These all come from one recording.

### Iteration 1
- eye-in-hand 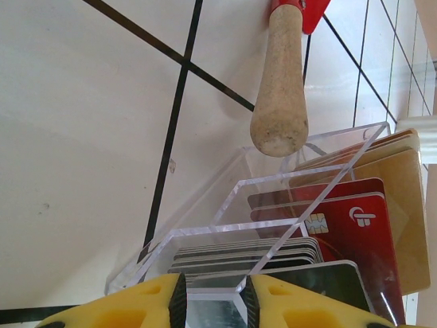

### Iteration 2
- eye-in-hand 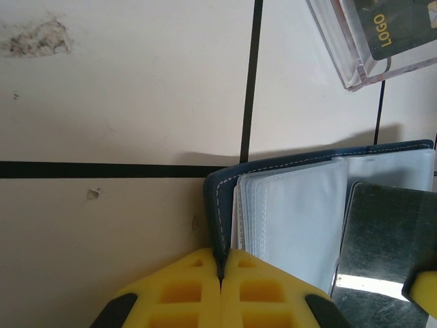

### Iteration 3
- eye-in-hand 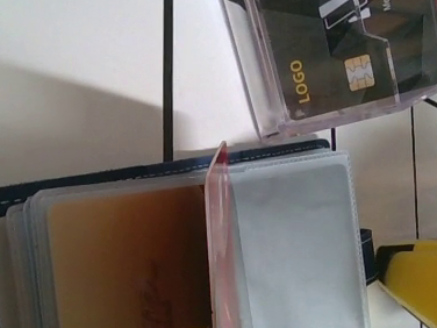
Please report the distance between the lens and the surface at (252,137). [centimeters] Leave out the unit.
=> 16.8
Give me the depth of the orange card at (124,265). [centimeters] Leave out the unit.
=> 10.9
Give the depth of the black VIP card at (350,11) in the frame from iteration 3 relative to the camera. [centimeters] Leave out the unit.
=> 15.6
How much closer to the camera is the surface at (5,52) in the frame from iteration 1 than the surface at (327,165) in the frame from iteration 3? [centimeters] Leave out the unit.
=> 8.1
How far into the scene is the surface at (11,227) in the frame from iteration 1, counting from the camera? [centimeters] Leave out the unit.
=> 8.6
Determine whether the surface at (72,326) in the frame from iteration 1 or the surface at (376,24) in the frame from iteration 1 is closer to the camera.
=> surface at (72,326) in the frame from iteration 1
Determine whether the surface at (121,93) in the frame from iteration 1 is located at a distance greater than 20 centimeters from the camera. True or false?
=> false
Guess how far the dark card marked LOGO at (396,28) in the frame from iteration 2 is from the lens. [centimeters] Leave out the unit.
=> 11.7
